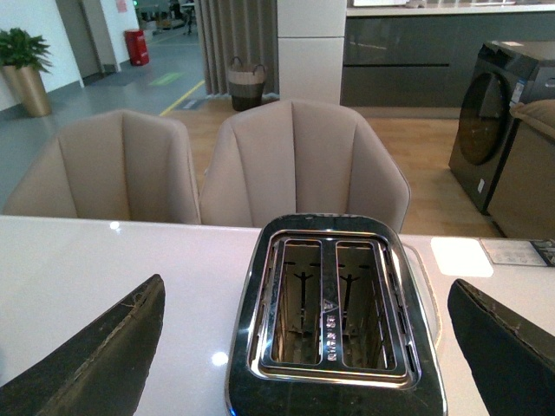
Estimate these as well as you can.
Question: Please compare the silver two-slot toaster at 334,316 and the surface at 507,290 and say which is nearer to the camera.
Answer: silver two-slot toaster at 334,316

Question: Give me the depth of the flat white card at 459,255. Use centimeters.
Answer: 63.5

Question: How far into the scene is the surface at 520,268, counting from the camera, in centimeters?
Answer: 60.2

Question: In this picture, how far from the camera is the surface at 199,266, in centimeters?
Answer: 63.0

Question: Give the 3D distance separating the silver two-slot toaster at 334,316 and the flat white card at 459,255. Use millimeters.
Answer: 462

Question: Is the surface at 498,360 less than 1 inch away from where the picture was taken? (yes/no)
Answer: No.

